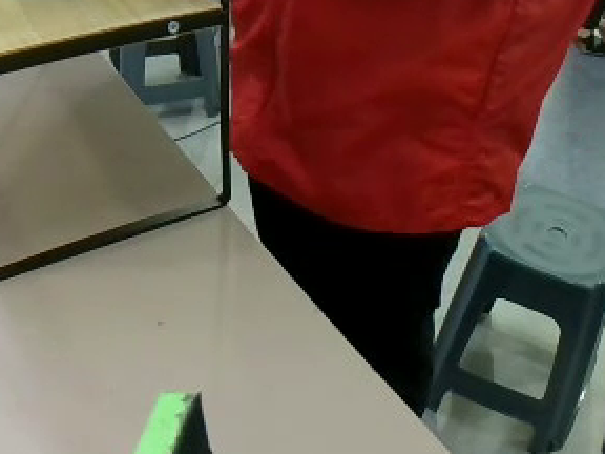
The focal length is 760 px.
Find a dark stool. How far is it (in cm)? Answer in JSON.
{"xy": [551, 259], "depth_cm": 126.7}
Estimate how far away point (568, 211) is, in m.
1.399
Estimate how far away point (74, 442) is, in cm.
38.3
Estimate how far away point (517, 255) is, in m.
1.270
